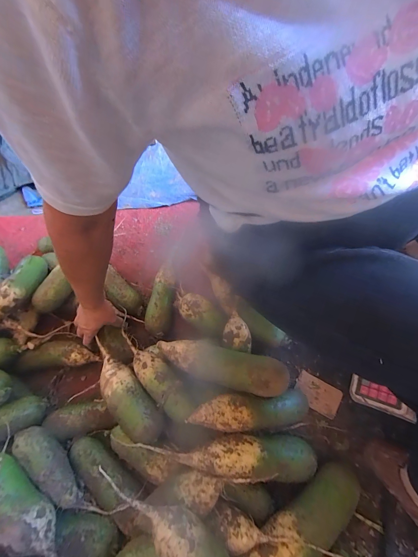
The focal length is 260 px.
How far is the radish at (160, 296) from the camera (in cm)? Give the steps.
Edge pixels: (167, 263), (154, 337)
True size ≈ 18.3 cm
Apparent size = √((167 − 154)² + (337 − 263)²) = 75 px
Depth = focal length × true size ÷ apparent size = 260 × 18.3 ÷ 75 = 63.4 cm
